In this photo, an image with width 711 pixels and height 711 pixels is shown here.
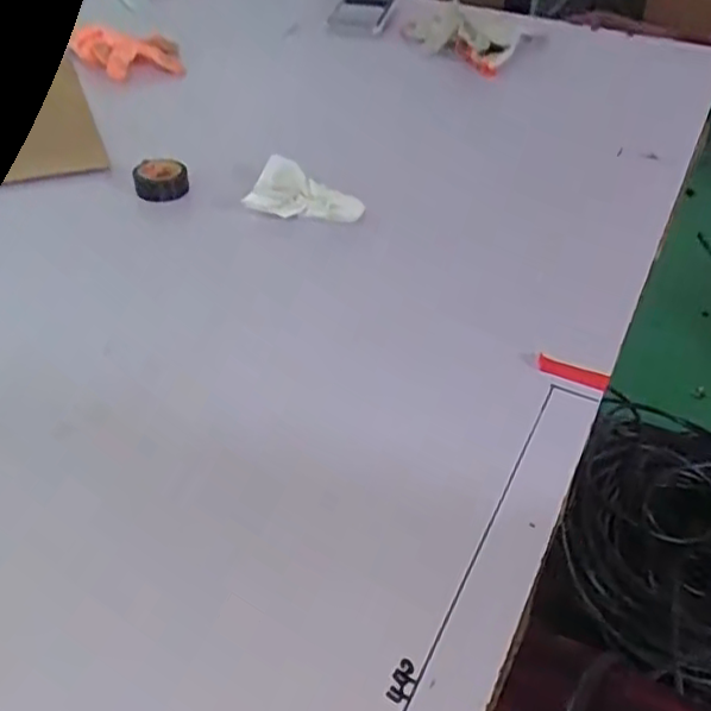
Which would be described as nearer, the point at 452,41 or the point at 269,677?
the point at 269,677

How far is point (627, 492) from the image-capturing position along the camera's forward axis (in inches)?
44.26

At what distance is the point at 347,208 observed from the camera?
1.933ft

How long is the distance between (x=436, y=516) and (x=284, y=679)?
0.576ft

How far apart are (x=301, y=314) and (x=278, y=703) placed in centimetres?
31.0

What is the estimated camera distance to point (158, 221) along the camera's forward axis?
599 millimetres

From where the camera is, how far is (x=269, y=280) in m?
0.601

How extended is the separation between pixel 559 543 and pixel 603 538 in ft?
0.263

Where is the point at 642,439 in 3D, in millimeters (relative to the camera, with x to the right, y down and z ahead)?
(492, 144, 1225)

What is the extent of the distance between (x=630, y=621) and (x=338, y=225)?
2.330ft

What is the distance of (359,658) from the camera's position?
563 millimetres

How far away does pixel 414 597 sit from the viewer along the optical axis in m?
0.571

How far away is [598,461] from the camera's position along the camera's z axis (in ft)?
3.802

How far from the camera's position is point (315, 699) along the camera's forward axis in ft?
1.808

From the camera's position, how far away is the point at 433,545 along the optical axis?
0.585 metres

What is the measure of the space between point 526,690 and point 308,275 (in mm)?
359

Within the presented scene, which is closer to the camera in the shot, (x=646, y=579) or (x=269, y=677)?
(x=269, y=677)

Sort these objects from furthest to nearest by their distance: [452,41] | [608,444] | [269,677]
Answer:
[608,444] > [452,41] > [269,677]

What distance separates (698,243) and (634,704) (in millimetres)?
1919

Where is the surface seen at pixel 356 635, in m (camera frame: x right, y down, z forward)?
(0.000, 0.224, 0.570)

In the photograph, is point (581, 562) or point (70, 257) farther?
point (581, 562)

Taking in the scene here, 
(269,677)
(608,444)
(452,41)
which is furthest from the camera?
(608,444)

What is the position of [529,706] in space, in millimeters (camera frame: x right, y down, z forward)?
(92, 185, 375)
